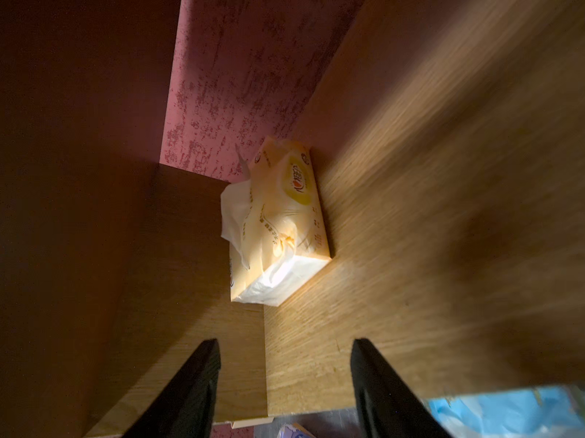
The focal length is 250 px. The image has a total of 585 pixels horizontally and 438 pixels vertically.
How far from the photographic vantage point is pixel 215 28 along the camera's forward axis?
333 millimetres

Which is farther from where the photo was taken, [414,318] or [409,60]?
[409,60]

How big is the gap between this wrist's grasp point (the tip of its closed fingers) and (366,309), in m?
0.071

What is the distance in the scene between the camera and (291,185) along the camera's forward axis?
19.6 cm

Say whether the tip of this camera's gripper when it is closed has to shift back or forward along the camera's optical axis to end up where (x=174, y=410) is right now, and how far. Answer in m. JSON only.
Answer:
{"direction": "back", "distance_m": 0.034}

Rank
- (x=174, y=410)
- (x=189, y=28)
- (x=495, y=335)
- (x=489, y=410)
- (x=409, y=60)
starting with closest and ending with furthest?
(x=174, y=410) < (x=495, y=335) < (x=409, y=60) < (x=489, y=410) < (x=189, y=28)

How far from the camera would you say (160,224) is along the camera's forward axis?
0.893 feet

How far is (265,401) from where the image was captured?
23.3 centimetres

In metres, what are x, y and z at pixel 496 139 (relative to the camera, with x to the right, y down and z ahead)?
(0.084, -0.031, 0.104)

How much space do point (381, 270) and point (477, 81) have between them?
0.097 meters

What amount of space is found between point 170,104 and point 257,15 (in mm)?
205

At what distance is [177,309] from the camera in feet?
0.776

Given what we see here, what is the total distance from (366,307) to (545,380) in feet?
0.250

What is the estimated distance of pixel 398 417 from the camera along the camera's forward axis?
2.45 inches

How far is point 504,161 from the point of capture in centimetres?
10.1

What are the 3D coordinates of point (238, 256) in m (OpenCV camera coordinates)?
(-0.049, 0.031, 0.219)

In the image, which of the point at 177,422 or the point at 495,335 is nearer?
the point at 177,422

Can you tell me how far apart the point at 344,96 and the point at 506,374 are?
0.196 meters

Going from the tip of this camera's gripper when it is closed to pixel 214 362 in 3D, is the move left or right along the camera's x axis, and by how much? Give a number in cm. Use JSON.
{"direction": "left", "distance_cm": 2.6}

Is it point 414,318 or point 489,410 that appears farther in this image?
point 489,410

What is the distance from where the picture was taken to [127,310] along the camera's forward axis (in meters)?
0.216

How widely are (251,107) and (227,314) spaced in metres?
0.338

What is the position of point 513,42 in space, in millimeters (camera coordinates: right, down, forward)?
(92, -69, 106)

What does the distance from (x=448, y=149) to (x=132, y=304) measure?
0.868 ft

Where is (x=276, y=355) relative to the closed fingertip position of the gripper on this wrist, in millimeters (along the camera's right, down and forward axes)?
(-11, 72, 139)

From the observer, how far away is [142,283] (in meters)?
0.233

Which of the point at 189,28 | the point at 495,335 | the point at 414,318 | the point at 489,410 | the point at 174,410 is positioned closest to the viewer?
the point at 174,410
